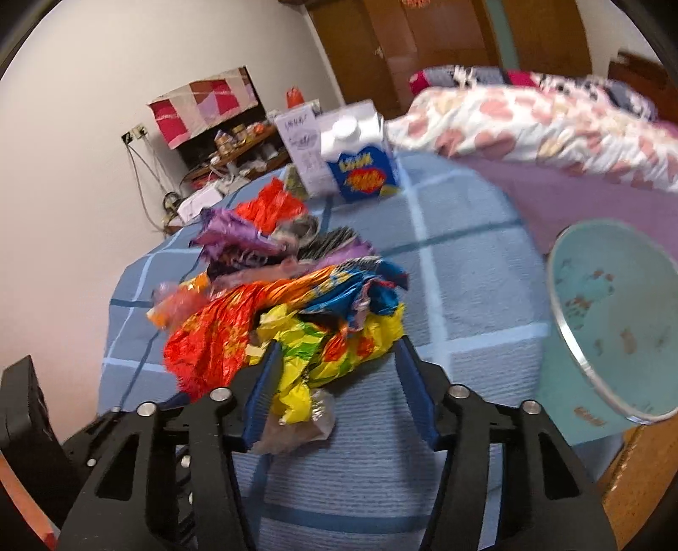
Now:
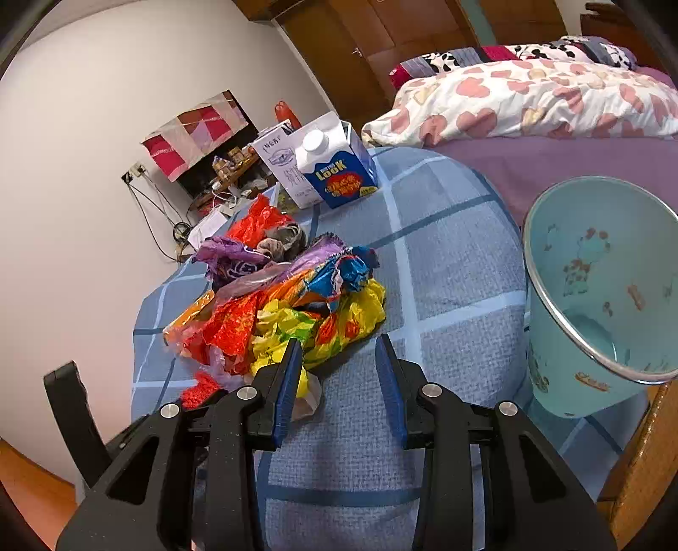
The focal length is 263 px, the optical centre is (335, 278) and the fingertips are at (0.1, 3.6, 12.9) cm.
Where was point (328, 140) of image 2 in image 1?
[360, 131]
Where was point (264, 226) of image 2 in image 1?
[277, 213]
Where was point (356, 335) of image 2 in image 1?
[370, 353]
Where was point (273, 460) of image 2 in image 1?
[270, 478]
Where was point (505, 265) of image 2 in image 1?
[535, 295]
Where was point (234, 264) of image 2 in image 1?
[240, 252]
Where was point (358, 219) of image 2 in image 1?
[377, 219]
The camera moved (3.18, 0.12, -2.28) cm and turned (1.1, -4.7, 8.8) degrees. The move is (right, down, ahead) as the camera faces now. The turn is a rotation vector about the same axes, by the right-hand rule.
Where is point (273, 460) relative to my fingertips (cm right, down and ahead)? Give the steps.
Match in image 1: (270, 478)
Lens distortion: too large to triangulate
Estimated depth ≈ 14.2 cm
Right of the camera ≈ -4.2 cm
Down from the camera ≈ 12.4 cm
Offset = (right, down, depth) − fingertips = (-4.2, 12.4, 14.2) − (0.1, 3.6, 12.9) = (-4.3, 8.8, 1.3) cm
Is that point where the fingertips would close? no
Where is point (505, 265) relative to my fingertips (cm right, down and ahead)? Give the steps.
Match in image 1: (535, 295)
Lens distortion: too large to triangulate
Estimated depth ≈ 15.4 cm
Right of the camera ≈ 11.8 cm
Down from the camera ≈ -0.9 cm
Offset = (right, down, depth) − fingertips = (11.8, -0.9, 15.4) − (0.1, 3.6, 12.9) = (11.7, -4.5, 2.5) cm
Is that point where the fingertips would close? no
